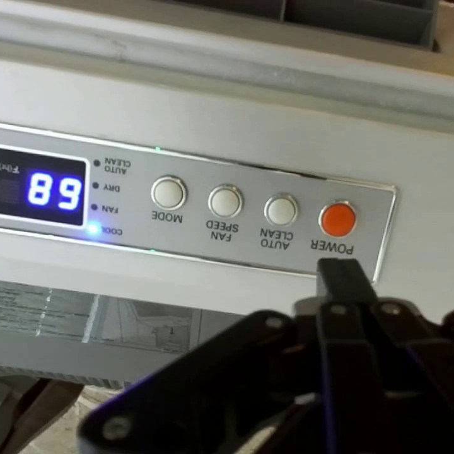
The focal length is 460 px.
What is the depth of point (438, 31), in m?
0.263
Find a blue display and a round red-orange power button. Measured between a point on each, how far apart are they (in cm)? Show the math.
Blue display: at (38, 185), depth ≈ 20.5 cm
Round red-orange power button: at (338, 215), depth ≈ 21.0 cm
Offset across the image ≈ 13.4 cm
Depth offset = 21.0 − 20.5 = 0.5 cm
Distance = √(offset across the image² + depth offset²) = √(13.4² + 0.5²) = 13.4 cm
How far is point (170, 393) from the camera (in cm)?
9.4
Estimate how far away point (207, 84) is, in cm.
20.1
